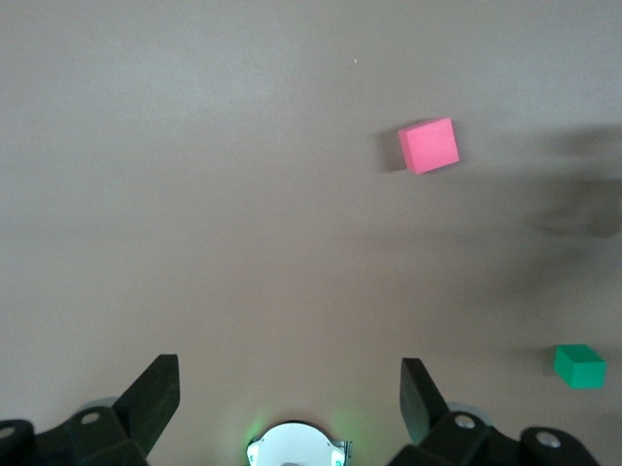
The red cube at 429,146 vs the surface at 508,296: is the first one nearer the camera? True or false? True
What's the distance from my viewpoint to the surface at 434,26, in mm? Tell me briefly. Along the camera's viewing axis, the surface at 434,26 is 508 mm out.
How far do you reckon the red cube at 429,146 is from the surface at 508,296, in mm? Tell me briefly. The 3D distance between the red cube at 429,146 and the surface at 508,296 comes to 303 mm.
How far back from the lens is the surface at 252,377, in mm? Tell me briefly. Seen from the camera, the surface at 252,377 lies at a depth of 696 mm.
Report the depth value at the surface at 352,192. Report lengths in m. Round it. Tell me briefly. The surface at 352,192 is at a depth of 0.58 m.
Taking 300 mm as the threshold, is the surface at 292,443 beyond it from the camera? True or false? True
